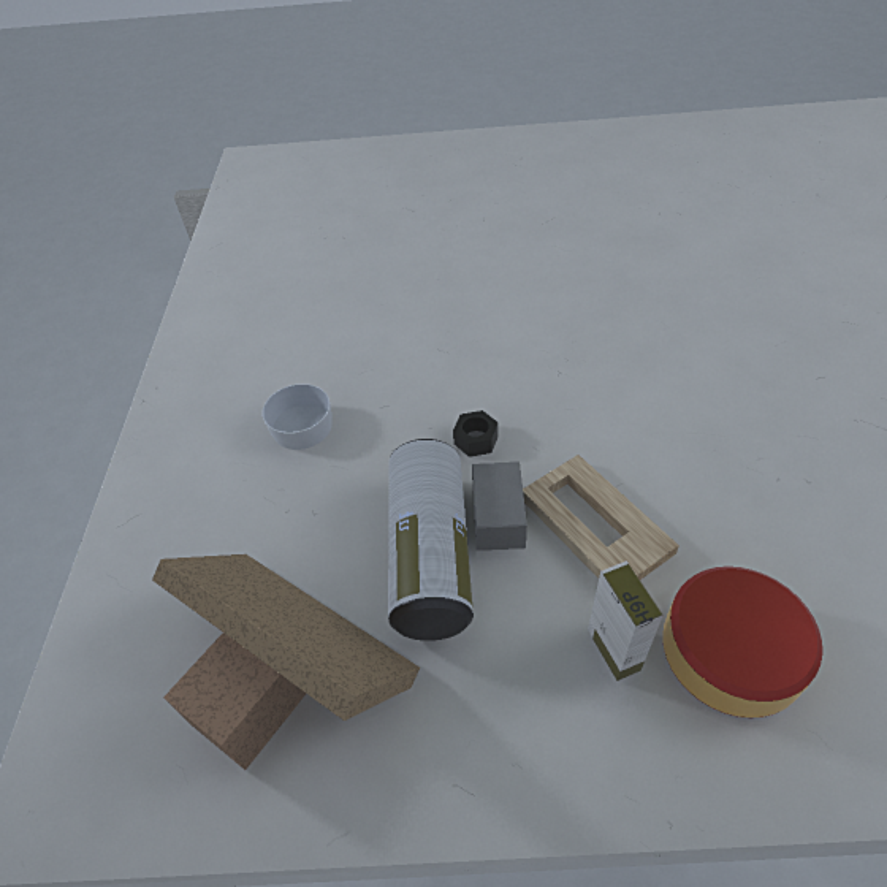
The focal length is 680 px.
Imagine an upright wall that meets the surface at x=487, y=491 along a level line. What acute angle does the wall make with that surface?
90 degrees
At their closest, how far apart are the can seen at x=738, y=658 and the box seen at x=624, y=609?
0.7 inches
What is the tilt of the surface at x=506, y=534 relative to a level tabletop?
89 degrees
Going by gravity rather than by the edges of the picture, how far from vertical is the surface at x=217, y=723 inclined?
90 degrees
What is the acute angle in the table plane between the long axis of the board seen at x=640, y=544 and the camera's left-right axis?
55 degrees
